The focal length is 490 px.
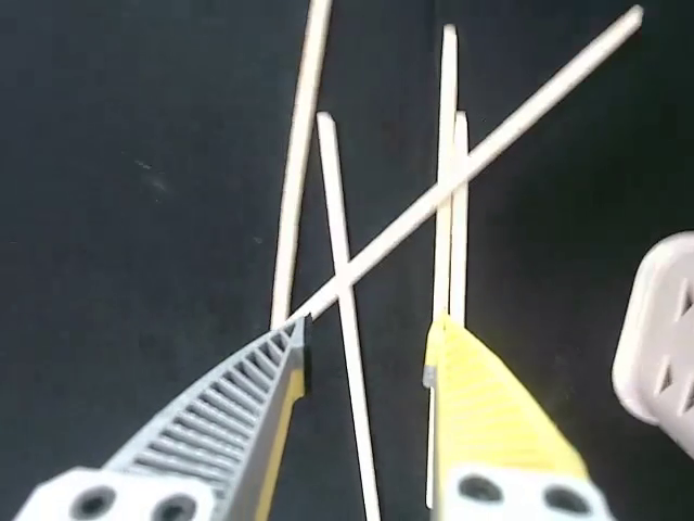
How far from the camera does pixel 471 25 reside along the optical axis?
0.189m

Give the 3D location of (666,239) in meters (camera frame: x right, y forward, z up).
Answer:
(0.123, 0.183, 0.006)

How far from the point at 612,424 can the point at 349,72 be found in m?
0.172

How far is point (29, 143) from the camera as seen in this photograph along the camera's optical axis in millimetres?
222

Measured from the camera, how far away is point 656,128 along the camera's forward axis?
7.12 inches

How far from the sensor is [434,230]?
19.6cm

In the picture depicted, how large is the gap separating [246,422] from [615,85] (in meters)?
0.176

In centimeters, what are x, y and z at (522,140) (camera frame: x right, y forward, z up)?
(7.1, 18.9, 4.4)

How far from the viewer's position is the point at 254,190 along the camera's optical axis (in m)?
0.207

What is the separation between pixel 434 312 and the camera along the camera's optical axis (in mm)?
198

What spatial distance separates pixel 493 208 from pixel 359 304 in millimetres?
65

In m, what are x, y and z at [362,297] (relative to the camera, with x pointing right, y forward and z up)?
(0.011, 0.203, -0.018)

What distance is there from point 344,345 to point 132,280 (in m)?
0.098

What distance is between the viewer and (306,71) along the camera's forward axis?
19.9 centimetres

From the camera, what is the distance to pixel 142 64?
0.692 feet

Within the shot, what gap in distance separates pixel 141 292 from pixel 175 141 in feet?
0.222

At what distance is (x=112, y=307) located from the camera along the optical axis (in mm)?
222

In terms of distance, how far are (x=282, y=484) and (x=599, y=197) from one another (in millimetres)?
175
